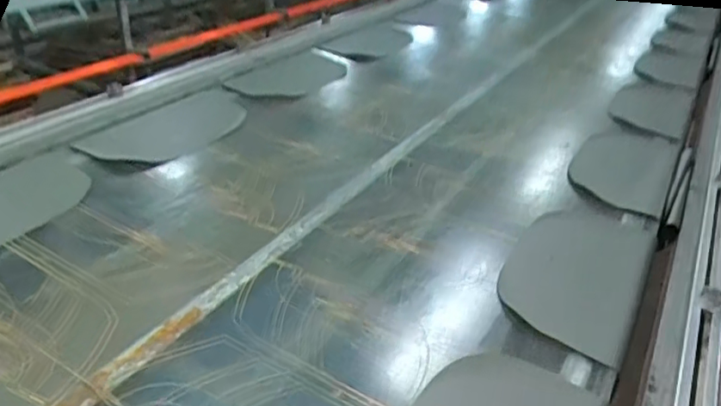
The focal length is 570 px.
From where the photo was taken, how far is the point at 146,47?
92.00 inches

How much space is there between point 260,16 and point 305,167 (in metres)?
1.695

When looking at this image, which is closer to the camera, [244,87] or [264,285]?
[264,285]

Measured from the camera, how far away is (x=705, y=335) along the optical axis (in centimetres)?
89.6

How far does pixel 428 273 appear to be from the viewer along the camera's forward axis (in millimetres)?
1001

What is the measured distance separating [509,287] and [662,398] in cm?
41.5

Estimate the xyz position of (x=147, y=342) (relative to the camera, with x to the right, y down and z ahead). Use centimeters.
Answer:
(-30.5, 20.0, 81.8)

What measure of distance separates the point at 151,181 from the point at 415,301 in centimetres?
53.7

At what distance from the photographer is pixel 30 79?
7.735 feet

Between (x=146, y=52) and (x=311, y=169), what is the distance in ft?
4.991

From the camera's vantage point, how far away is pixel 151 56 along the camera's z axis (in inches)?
92.76

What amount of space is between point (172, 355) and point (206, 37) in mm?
2008

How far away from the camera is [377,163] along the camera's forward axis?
1.231 m

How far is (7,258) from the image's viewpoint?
36.15 inches

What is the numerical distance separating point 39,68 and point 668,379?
8.055 feet

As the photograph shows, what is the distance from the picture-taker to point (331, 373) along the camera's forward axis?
2.616ft

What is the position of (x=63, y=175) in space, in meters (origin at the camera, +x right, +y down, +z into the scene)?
(-0.567, -0.052, 1.088)

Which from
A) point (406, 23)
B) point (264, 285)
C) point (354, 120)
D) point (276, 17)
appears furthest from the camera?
point (276, 17)

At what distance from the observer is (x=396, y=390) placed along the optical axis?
2.686 feet

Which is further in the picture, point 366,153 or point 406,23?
point 406,23

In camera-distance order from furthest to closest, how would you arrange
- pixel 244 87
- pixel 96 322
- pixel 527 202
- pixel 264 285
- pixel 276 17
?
pixel 276 17 → pixel 244 87 → pixel 527 202 → pixel 264 285 → pixel 96 322

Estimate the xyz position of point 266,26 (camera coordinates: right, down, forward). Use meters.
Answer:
(-0.441, -0.828, 2.674)

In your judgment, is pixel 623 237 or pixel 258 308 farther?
pixel 623 237
